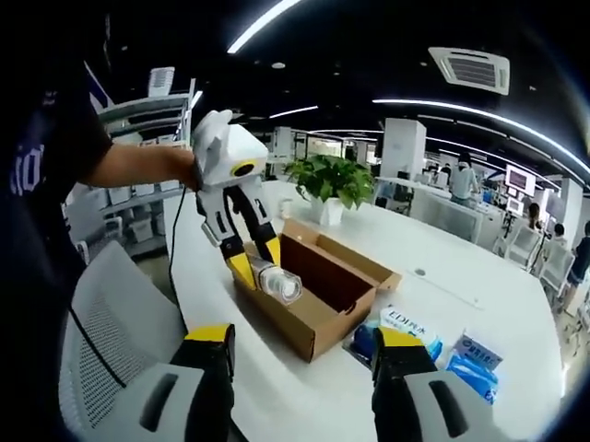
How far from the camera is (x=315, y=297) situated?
1.375 feet

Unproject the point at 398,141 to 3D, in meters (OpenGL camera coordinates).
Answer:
(2.730, 2.788, -4.656)

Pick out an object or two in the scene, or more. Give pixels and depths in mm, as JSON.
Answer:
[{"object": "shoe box", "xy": [318, 295], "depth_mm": 427}, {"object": "pump bottle", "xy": [277, 282], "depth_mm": 194}, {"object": "potted plant", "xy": [327, 180], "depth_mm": 722}]

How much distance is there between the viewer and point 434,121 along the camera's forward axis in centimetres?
382.3

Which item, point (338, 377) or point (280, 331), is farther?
point (280, 331)

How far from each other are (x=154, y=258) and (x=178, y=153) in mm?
2221

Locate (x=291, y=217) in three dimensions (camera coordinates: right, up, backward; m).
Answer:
(-0.058, 0.093, -0.911)

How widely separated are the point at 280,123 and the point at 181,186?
4.950 m

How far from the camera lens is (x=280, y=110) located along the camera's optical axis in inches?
201.36

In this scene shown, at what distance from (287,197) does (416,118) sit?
17.518 ft

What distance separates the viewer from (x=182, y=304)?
13.99 inches

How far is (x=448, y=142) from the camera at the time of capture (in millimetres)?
4346

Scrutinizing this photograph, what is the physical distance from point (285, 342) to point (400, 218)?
981 millimetres

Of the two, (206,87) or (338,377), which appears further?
(206,87)

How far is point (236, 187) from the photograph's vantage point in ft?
0.753

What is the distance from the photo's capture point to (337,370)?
25.7 centimetres

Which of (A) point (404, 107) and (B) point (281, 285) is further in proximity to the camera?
(A) point (404, 107)

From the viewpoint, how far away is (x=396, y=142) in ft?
15.406
